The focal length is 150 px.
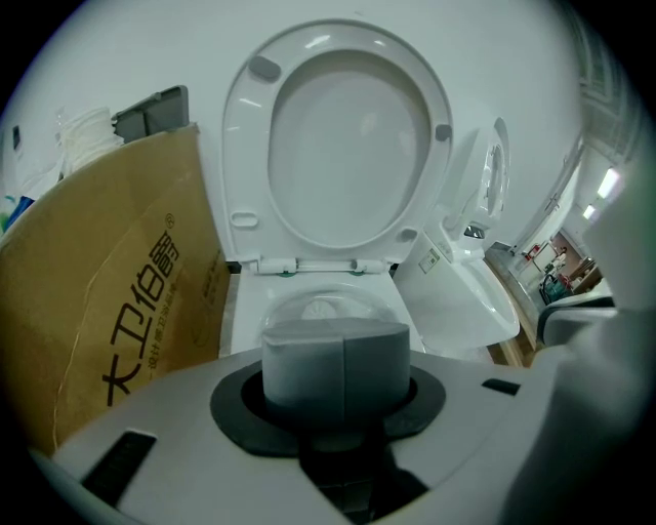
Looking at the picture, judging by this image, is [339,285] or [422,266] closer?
[339,285]

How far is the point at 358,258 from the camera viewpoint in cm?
33.5

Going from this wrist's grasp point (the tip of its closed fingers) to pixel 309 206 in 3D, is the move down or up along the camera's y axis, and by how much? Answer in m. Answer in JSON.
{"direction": "up", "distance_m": 0.143}

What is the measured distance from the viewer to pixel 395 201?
25.7 centimetres

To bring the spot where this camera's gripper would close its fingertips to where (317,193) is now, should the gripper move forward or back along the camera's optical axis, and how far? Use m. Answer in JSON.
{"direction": "forward", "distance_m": 0.112}

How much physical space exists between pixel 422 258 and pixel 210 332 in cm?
88.1

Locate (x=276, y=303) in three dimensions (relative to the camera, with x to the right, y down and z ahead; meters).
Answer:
(-0.099, 0.074, 0.282)

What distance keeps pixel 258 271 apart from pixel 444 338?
798 millimetres

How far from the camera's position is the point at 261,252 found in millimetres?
262

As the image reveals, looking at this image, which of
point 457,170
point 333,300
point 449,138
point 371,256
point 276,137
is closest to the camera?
point 276,137

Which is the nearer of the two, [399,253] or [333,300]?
[399,253]

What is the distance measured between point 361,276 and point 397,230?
13.7 cm

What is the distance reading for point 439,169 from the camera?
0.700 feet

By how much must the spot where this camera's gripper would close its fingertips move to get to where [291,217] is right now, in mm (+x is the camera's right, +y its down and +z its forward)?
(-65, -126, 124)

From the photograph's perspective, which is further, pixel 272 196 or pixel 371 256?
pixel 371 256

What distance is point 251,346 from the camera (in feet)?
0.703

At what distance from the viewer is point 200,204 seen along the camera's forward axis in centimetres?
39.1

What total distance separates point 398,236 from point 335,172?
0.177 m

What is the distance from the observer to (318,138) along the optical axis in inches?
6.81

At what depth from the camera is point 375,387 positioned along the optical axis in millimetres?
55

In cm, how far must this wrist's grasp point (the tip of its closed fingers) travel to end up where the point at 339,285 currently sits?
23.6

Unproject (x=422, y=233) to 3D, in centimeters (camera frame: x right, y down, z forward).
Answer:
(43.0, -14.0, 63.5)

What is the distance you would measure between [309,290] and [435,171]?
335 millimetres

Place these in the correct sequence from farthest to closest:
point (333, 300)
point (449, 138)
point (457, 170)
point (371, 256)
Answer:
point (457, 170) > point (333, 300) > point (371, 256) > point (449, 138)

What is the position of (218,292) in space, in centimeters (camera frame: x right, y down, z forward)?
(-44.1, 11.6, 54.5)

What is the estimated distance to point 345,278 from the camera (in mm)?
352

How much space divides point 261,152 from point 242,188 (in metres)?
0.054
